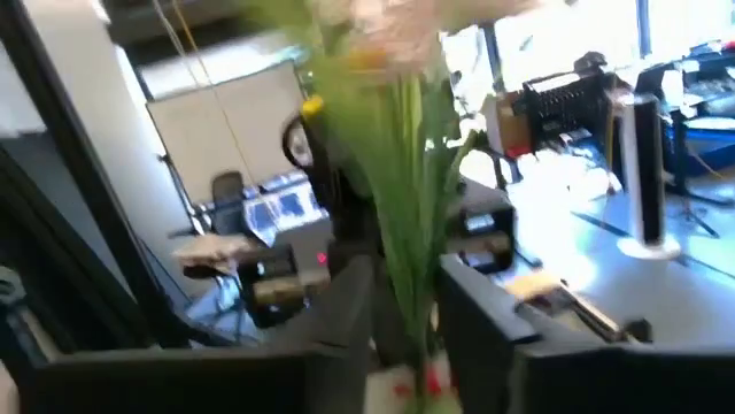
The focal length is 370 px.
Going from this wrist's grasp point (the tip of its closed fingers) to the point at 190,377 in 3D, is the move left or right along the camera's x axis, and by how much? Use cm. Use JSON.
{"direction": "left", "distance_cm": 2.8}

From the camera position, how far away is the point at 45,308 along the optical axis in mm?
2527

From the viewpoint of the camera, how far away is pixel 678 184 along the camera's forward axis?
286.2 centimetres

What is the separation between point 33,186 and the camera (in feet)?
8.198

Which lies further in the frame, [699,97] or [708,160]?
[708,160]

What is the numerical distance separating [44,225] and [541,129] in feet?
11.000

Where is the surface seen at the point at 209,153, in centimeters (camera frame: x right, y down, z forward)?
(-136.1, -44.1, 307.0)

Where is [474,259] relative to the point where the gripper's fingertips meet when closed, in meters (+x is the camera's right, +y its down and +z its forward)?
(0.055, 0.016, 0.136)

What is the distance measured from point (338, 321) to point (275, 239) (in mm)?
1516

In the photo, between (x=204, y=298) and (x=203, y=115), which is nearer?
(x=203, y=115)

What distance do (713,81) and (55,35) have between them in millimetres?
5382

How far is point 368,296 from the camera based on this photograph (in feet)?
0.274

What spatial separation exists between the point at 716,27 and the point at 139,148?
5478 millimetres

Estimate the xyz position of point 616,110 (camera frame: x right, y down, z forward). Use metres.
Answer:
(1.436, -0.570, 2.201)

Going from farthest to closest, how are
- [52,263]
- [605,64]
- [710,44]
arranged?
[710,44] > [52,263] > [605,64]

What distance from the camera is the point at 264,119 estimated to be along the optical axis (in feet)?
10.190

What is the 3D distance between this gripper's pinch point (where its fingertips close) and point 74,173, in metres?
0.645

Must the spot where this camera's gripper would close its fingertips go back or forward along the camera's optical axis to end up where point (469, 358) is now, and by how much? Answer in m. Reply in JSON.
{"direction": "back", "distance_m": 0.030}

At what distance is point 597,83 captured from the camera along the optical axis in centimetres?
228.1

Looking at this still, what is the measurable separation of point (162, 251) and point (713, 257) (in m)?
4.008

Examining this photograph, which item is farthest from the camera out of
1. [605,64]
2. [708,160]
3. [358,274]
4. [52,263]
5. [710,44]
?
[710,44]

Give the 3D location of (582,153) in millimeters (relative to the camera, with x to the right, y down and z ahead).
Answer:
(2027, -519, 3612)

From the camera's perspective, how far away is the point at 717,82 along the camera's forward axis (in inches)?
122.72

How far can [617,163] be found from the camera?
7.926 ft

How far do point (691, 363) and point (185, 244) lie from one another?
3129 millimetres

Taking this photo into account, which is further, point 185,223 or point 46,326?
point 185,223

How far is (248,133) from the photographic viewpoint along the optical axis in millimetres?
3097
